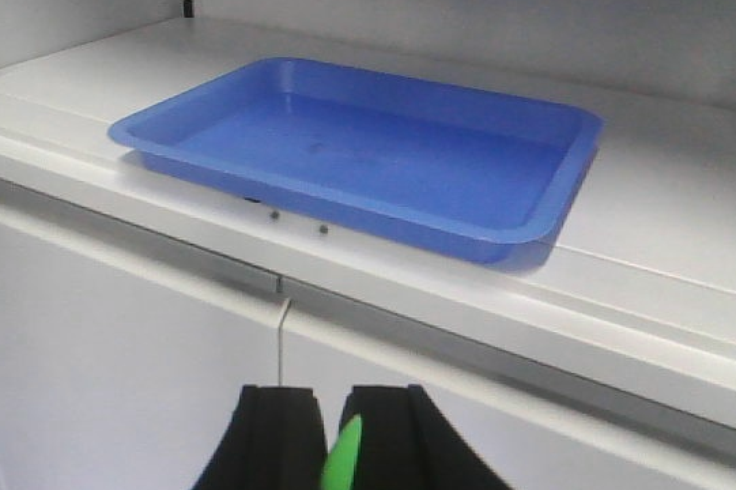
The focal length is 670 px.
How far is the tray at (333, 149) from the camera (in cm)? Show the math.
True size ≈ 33.8 cm
Endpoints: (133, 114), (575, 193)
Size in pixels = √((575 - 133)² + (193 - 114)²) = 449 px
Distance = focal length × true size / size in pixels = 670 × 33.8 / 449 = 50.4 cm
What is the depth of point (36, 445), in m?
0.749
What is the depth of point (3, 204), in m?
0.601
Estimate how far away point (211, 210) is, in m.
0.488
